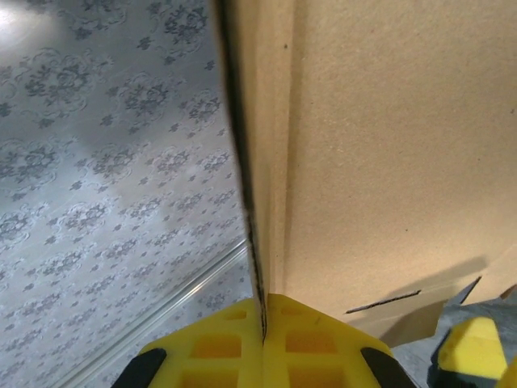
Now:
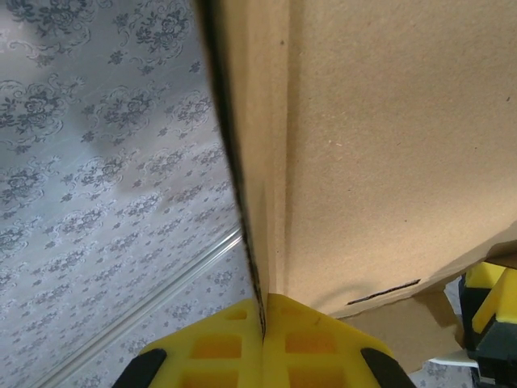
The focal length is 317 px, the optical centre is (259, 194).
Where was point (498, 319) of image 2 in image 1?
moved
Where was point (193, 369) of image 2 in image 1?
on the gripper
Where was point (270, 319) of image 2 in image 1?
on the gripper
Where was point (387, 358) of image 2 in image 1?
on the gripper
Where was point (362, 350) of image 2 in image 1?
on the gripper
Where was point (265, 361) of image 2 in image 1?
on the gripper
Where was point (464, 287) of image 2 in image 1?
hidden
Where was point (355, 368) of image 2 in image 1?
on the gripper
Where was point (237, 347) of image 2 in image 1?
on the gripper
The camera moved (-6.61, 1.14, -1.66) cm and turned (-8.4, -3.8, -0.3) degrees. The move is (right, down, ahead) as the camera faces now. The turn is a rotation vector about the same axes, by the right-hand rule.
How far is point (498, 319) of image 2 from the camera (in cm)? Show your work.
In image 1: it moved, so can't triangulate
Depth ≈ 21.4 cm
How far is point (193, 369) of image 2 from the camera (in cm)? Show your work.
In image 1: it moves with the camera, so can't triangulate
Depth ≈ 5.9 cm
